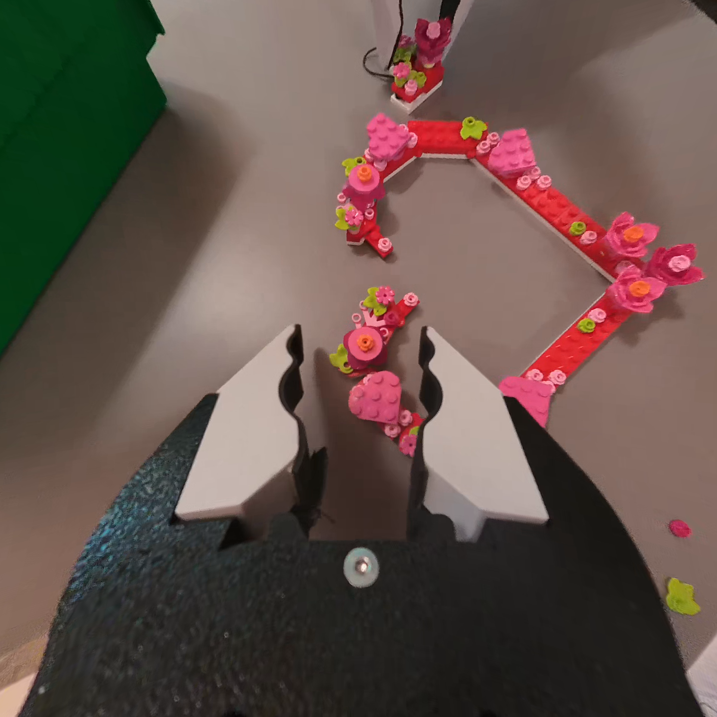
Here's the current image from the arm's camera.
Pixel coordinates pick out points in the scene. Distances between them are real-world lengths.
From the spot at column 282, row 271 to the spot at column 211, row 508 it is 14.2 cm.
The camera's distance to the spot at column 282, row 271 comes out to 17.7 cm.
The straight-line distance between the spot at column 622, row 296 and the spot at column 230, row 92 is 26.6 cm.
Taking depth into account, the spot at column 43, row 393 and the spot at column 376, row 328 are 18.6 cm apart.
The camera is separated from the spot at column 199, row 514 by 6.1 cm.
